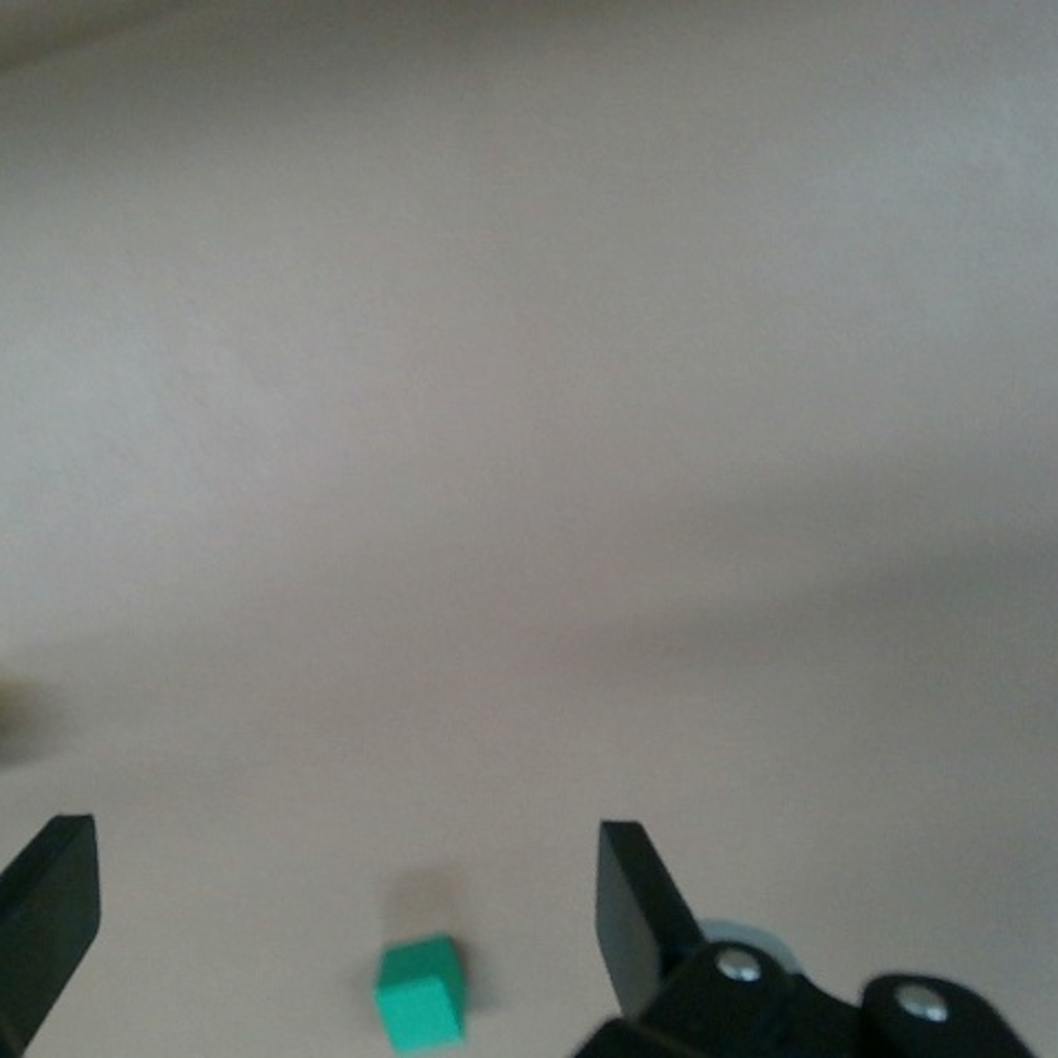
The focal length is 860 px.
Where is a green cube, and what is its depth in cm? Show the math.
Location: (419, 990)
Endpoints: (378, 1001), (463, 987)
Size in the image = sqrt((463 - 378)^2 + (1001 - 987)^2) = 86 px
Physical size ≈ 5.7 cm
Distance from the camera = focal length * physical size / size in the image = 860 * 5.7 / 86 = 57.0 cm
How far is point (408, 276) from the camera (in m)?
0.532
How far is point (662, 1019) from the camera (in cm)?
9.6
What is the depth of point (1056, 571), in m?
0.521
